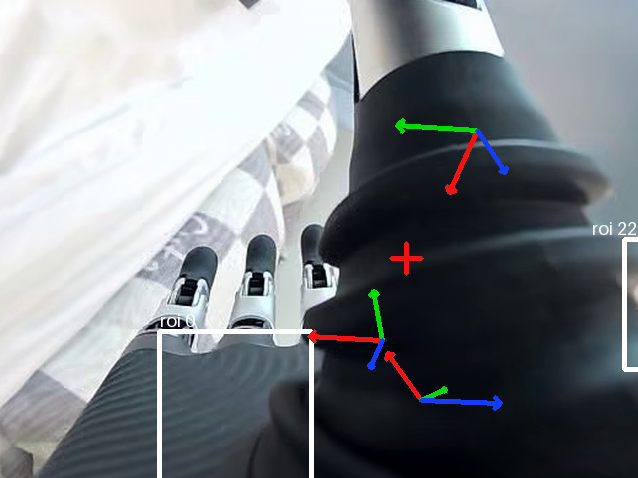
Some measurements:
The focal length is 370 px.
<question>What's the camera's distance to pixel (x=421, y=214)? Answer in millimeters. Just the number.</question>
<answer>54</answer>
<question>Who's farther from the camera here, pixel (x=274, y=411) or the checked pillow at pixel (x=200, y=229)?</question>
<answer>checked pillow at pixel (x=200, y=229)</answer>
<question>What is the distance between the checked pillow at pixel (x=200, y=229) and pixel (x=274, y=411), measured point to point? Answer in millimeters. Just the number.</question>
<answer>529</answer>
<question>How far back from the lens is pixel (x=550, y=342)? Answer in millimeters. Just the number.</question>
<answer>44</answer>
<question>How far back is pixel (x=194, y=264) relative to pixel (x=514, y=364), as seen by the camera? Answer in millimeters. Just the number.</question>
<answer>125</answer>
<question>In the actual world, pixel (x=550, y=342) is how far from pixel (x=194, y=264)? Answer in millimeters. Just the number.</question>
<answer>150</answer>
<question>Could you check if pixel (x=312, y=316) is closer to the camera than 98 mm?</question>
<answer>yes</answer>
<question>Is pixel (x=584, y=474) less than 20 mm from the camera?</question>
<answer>no</answer>
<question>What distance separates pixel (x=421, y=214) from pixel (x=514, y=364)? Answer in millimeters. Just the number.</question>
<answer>22</answer>
